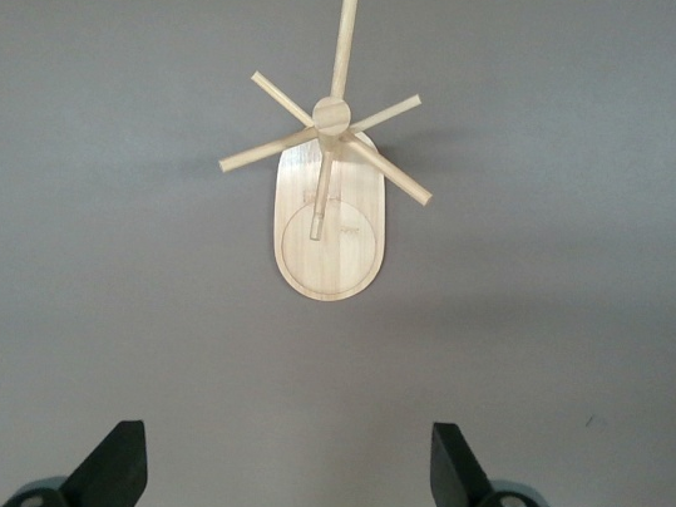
In terms of distance to the camera, between the surface at [547, 477] and the surface at [314, 234] the larger belongs to the surface at [547, 477].
The distance of the surface at [675, 37] from the surface at [314, 234] is about 502 millimetres.
The surface at [552, 469] lies at roughly 661 millimetres from the camera.
As far as I can tell, the surface at [331, 127] is 320 millimetres from the camera.
Relative to the camera, the surface at [675, 37] sits at a depth of 588 millimetres.
From the surface at [331, 127] to the surface at [552, 469] it is 589 millimetres.
